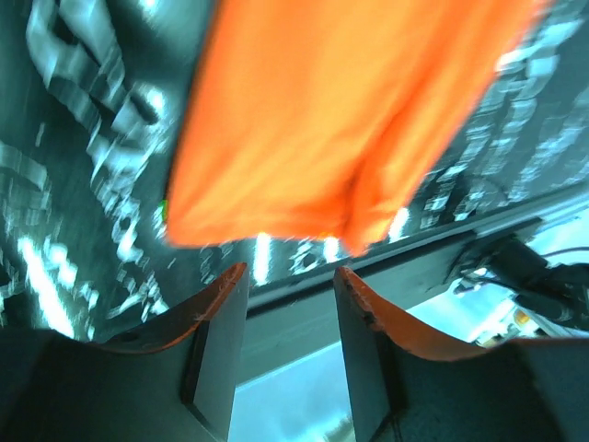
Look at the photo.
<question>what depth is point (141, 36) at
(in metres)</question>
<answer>Looks like 0.146 metres.</answer>
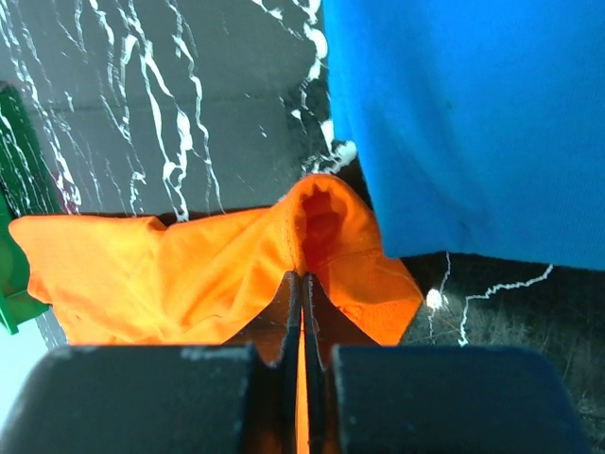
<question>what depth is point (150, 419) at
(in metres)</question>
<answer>Looks like 0.030 metres.</answer>
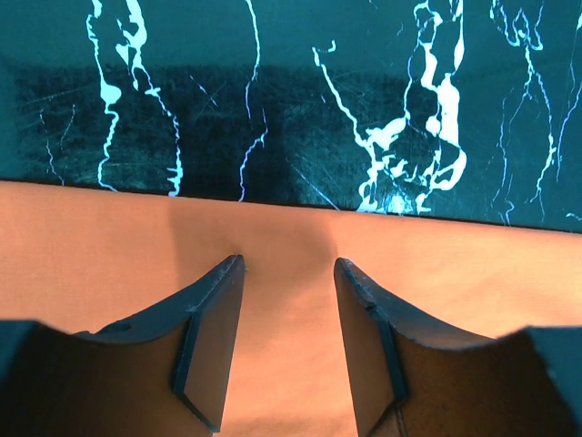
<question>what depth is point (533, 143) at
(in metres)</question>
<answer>Looks like 0.176 metres.</answer>
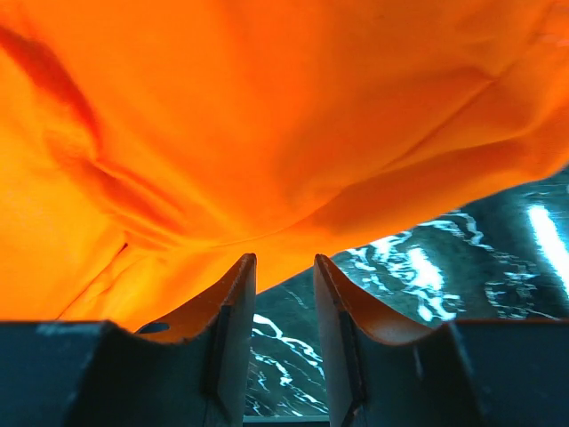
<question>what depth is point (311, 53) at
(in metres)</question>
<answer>Looks like 0.120 metres.</answer>
